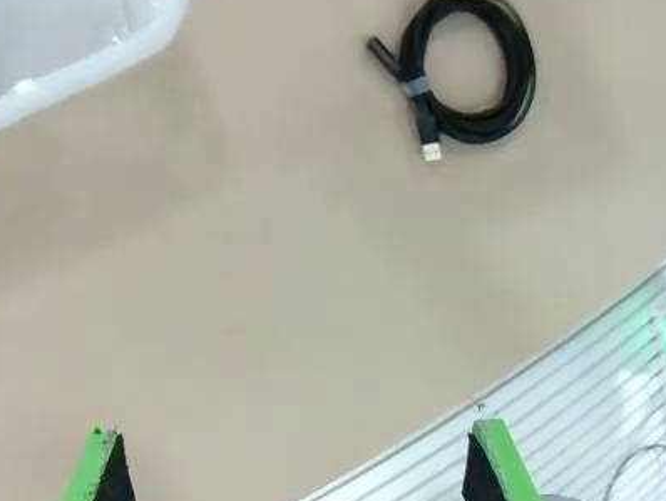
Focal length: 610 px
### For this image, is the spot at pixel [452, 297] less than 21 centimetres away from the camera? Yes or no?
No

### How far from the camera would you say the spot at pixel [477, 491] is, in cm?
The camera is 12.8 centimetres from the spot at pixel [477, 491].

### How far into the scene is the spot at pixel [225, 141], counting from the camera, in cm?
That's 40.6 centimetres.

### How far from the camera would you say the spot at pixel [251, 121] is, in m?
Somewhere near 0.411 metres.

